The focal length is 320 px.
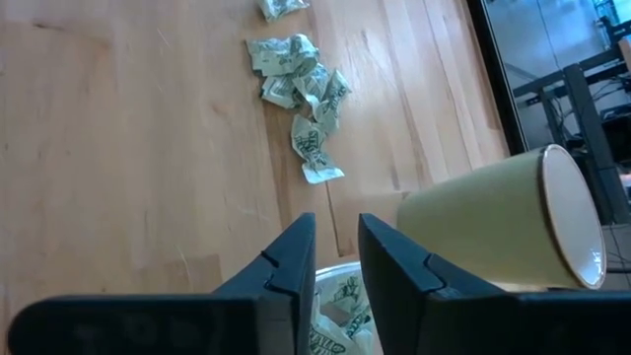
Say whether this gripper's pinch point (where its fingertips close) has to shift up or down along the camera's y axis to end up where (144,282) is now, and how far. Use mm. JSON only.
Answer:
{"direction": "down", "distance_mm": 34}

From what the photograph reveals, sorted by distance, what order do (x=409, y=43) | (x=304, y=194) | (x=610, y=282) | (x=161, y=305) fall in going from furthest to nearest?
(x=610, y=282) > (x=409, y=43) > (x=304, y=194) > (x=161, y=305)

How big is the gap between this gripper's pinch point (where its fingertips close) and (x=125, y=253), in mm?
112

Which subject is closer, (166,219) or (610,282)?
(166,219)

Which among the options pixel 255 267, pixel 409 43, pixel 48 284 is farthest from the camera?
pixel 409 43

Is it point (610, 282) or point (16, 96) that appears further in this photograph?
point (610, 282)

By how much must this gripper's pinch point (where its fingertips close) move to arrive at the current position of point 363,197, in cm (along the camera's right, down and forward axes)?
(3.0, -0.1, 15.1)

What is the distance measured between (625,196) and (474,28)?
2.382 m

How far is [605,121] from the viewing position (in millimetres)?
2247

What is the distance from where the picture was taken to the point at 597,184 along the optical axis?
6.824 feet

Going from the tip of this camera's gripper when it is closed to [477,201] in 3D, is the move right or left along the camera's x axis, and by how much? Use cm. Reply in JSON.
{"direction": "right", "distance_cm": 10.6}

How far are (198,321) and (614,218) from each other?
9.487 feet

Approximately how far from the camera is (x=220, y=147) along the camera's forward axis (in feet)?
0.644

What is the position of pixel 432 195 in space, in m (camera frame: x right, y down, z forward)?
(0.099, 0.016, 0.267)

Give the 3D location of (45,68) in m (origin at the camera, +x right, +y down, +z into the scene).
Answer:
(-0.128, -0.051, 0.152)

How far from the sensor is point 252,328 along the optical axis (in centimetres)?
3.5

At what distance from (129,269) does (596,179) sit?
2.750m

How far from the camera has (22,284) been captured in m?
0.130

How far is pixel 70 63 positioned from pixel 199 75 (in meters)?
0.065

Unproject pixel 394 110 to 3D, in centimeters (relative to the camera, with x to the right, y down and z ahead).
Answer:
(8.0, -6.4, 31.5)

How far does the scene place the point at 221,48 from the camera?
0.213 m

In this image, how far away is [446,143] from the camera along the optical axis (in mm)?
360

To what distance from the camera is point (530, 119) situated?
2.769 meters

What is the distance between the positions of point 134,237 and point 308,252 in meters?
0.120

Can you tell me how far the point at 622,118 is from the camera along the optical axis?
221.1cm

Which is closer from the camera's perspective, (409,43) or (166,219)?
(166,219)

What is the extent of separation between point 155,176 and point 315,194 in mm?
107
